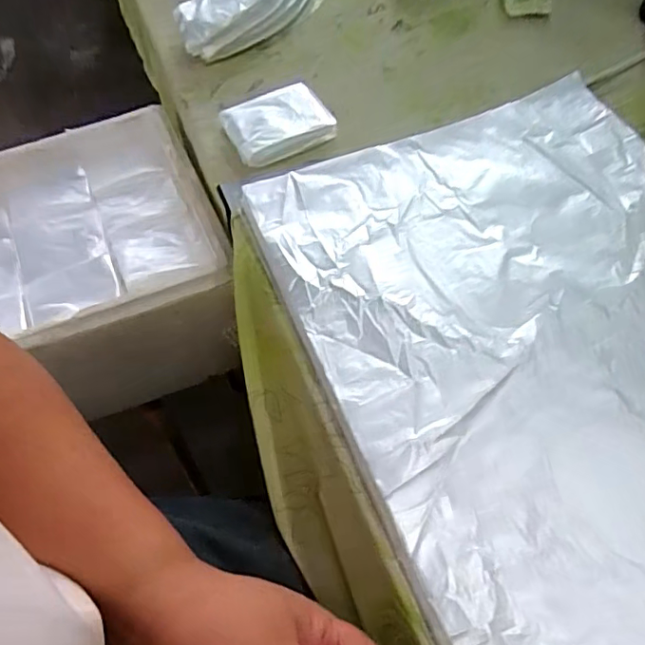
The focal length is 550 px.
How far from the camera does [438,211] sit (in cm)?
44.0

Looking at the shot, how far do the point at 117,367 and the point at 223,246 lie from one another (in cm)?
15.4

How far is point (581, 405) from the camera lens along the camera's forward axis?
0.340 m

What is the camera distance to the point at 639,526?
302 mm

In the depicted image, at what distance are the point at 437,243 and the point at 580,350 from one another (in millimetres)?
123

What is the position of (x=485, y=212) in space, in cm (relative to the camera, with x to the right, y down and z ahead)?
(12.0, -7.9, 43.9)

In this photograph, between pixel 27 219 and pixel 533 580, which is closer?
pixel 533 580

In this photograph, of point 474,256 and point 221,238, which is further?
point 221,238

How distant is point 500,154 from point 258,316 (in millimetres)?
232

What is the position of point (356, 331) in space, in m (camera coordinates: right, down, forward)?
(0.022, 0.008, 0.379)

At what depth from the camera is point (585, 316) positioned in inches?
14.84

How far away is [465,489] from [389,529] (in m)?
0.049

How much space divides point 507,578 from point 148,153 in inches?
20.74

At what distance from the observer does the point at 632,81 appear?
540 millimetres

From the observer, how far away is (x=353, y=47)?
0.603 m

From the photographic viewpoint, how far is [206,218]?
1.801ft

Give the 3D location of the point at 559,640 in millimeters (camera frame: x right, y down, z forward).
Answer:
(117, 159, 267)

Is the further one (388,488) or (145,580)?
(388,488)

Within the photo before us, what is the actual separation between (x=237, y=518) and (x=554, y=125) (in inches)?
16.04

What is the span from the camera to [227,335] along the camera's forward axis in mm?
561

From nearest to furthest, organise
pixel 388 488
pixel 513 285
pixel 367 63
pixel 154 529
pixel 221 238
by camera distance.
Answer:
1. pixel 154 529
2. pixel 388 488
3. pixel 513 285
4. pixel 221 238
5. pixel 367 63

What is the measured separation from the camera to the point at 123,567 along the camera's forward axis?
0.242 metres

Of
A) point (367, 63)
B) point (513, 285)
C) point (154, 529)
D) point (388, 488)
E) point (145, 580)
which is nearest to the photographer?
point (145, 580)
